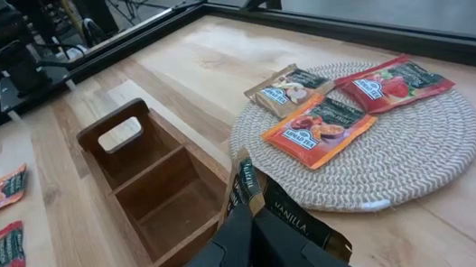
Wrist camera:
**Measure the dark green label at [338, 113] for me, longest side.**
It's 38 mm long.

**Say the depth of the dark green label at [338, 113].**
Approximately 263 mm.

